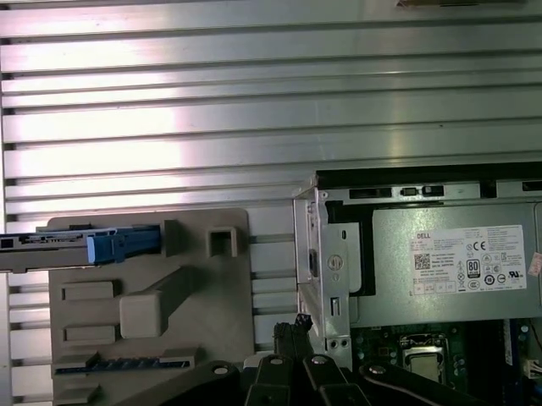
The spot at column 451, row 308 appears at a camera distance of 21.8 cm.
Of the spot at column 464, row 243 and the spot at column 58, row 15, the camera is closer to the spot at column 464, row 243.
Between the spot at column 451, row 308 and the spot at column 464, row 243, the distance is 4.4 cm.
